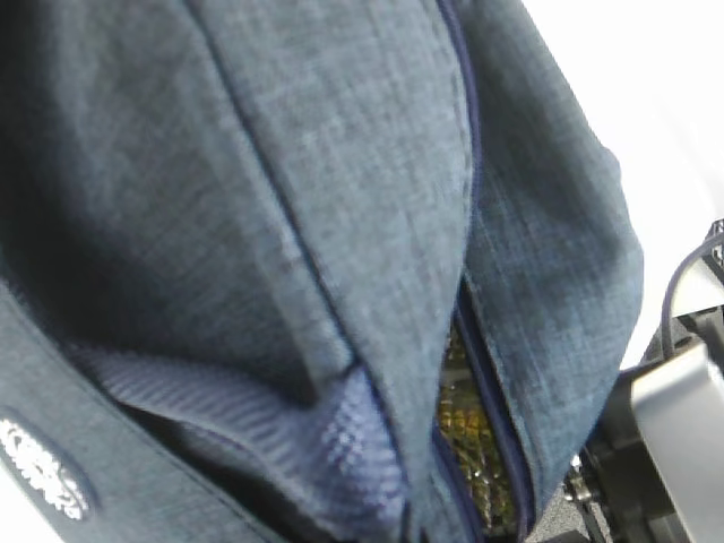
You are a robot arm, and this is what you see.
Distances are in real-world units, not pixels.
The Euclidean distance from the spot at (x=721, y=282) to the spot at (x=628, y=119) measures 284mm.
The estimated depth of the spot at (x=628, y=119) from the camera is 575mm.
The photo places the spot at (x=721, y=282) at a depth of 708mm.
